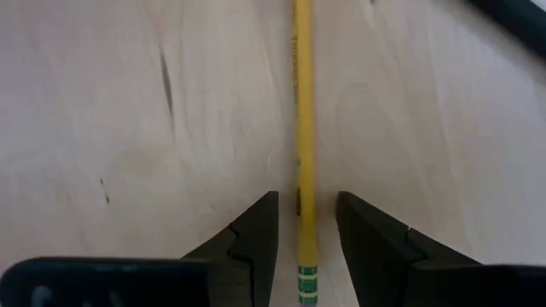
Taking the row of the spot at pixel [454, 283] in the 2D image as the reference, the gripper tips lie above it.
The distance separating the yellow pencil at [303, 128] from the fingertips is 30 mm.
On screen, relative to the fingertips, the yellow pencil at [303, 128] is higher.
